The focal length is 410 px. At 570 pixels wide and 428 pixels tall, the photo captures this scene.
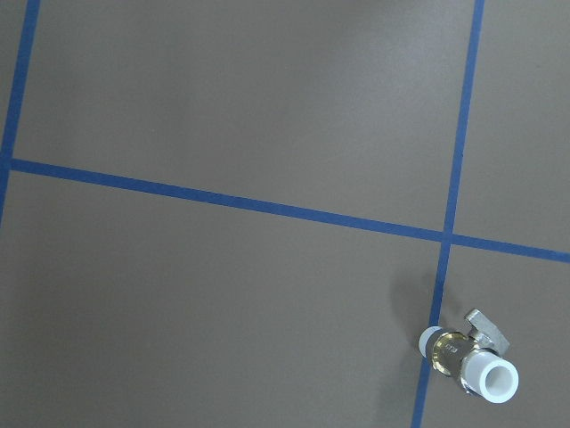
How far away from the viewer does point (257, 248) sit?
0.377m

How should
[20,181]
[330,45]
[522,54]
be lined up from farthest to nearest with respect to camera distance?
[522,54]
[330,45]
[20,181]

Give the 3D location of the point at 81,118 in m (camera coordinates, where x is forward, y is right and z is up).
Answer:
(0.353, -0.174, 0.084)

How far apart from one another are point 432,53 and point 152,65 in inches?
10.30

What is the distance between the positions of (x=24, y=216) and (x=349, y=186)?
0.935 ft

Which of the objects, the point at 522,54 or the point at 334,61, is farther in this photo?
the point at 522,54

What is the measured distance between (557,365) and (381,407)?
0.193 meters

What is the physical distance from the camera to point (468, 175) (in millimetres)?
406

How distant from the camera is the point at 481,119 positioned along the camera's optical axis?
0.407 meters

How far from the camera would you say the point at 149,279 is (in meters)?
0.364

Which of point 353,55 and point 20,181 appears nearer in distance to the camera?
point 20,181

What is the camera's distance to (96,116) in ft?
1.165

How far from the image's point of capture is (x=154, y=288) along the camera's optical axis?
365 millimetres

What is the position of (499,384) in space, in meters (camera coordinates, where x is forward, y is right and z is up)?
(0.319, 0.166, -0.131)

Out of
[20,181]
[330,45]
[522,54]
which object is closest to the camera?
[20,181]

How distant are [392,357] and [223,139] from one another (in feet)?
0.854

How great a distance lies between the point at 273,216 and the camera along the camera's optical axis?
379 millimetres

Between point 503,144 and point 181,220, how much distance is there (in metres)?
0.322

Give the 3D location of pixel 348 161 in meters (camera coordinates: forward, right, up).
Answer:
(0.388, 0.060, 0.051)

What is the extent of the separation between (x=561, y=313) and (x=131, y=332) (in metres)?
0.424

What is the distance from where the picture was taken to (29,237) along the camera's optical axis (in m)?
0.349

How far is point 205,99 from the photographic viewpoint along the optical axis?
1.208 feet

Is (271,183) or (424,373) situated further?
(424,373)
